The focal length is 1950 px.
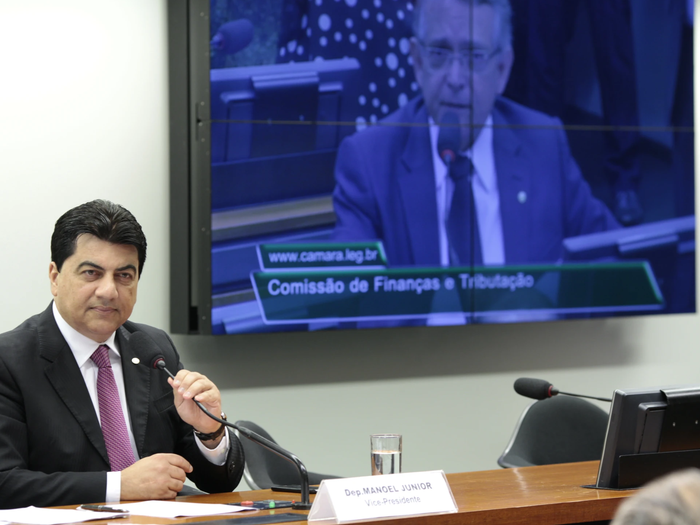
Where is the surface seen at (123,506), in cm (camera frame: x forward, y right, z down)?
(442, -52, 55)

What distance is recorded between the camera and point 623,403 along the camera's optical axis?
15.5ft

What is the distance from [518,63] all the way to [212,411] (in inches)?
178

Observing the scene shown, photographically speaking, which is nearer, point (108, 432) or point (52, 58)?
point (108, 432)

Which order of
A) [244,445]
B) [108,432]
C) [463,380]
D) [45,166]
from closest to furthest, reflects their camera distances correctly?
[108,432] → [244,445] → [45,166] → [463,380]

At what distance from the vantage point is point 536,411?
7.79 metres

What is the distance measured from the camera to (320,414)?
9057 millimetres

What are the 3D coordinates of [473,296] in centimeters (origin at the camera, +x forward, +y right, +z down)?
(887, 56, 16)

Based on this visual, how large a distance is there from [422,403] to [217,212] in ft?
6.42

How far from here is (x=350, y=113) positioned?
27.8 feet

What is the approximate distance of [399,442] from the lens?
4.66 m

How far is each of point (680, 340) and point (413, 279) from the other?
2.57 m

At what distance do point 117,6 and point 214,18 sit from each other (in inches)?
24.6

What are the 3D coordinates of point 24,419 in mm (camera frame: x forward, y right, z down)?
(4949, -828, 399)

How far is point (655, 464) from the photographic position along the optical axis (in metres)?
4.90

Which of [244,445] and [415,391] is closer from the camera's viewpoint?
[244,445]

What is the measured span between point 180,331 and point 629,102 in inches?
106

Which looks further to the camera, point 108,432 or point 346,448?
point 346,448

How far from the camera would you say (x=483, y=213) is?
29.3 feet

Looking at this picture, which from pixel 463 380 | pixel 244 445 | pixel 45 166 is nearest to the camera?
pixel 244 445

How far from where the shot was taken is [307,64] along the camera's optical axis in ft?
27.2

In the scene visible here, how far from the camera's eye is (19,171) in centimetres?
798

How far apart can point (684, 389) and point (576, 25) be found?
4.67 metres
